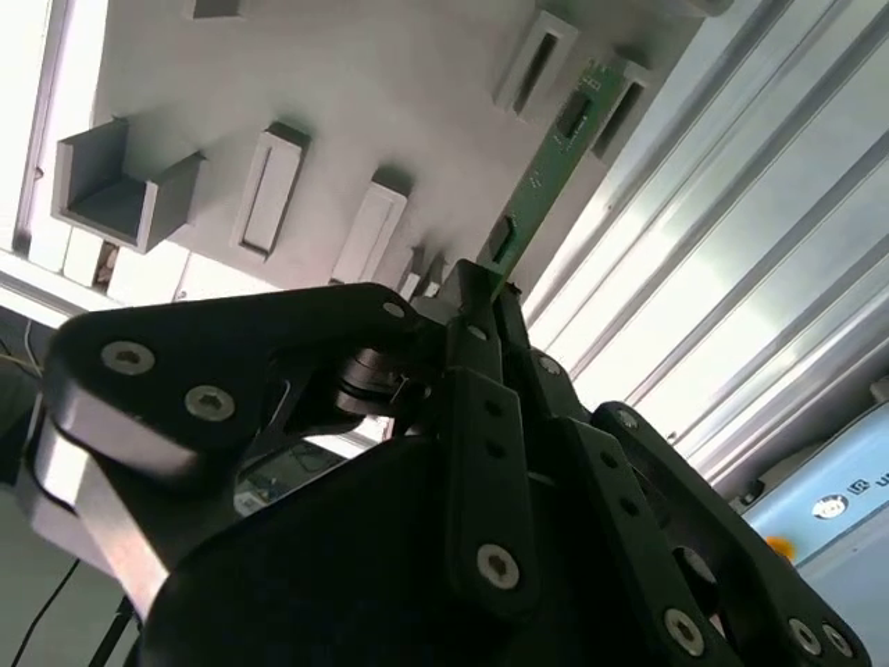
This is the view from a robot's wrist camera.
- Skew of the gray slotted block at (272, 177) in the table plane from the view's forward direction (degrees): 25
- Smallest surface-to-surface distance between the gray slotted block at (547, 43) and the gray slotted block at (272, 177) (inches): 3
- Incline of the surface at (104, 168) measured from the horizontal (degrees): 86
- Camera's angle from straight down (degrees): 32
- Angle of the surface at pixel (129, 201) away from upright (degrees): 8
